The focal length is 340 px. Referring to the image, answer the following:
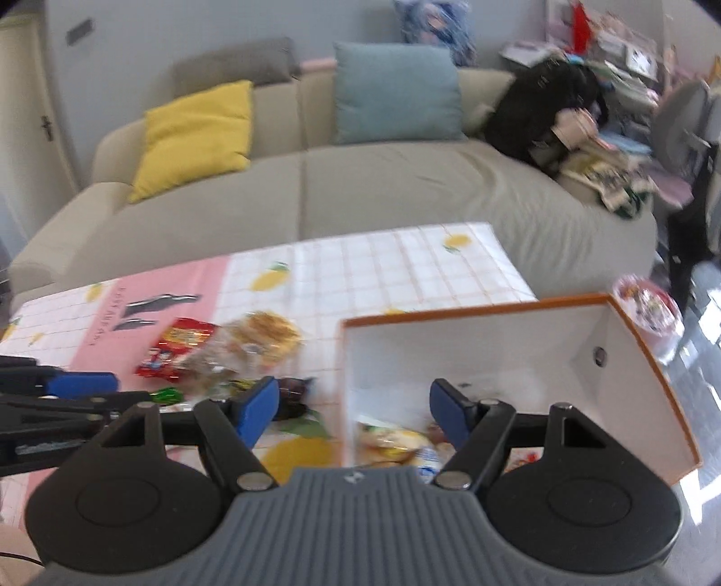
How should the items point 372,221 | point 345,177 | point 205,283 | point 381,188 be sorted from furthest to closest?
point 345,177
point 381,188
point 372,221
point 205,283

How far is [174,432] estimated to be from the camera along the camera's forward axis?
8.2cm

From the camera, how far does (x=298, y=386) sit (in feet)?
1.162

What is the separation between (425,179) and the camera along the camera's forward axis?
760 millimetres

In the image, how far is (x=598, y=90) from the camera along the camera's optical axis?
68.8cm

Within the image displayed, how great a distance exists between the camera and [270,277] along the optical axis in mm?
549

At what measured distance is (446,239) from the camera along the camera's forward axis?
23.13 inches

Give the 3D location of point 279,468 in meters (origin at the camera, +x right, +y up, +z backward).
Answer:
(-0.077, -0.166, -0.308)

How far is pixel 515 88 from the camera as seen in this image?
83.3 cm

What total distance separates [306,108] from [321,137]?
0.419 feet

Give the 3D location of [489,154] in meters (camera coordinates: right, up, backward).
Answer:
(0.393, 0.440, -0.871)

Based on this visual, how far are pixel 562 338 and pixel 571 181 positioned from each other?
69.2 cm

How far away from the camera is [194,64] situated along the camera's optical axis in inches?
38.39

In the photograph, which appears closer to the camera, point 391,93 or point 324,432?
point 324,432

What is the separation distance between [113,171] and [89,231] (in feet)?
1.351

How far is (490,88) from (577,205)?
65.4 cm

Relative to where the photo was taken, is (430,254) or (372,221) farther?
(372,221)

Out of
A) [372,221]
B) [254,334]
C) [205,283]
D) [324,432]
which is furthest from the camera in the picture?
[372,221]

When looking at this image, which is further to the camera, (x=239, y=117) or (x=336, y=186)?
(x=239, y=117)

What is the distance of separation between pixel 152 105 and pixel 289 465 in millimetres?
1548

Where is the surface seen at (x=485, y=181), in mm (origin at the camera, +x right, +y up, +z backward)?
(316, 297, -738)

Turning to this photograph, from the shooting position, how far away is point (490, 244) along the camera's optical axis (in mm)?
578

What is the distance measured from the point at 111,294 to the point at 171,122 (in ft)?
2.366
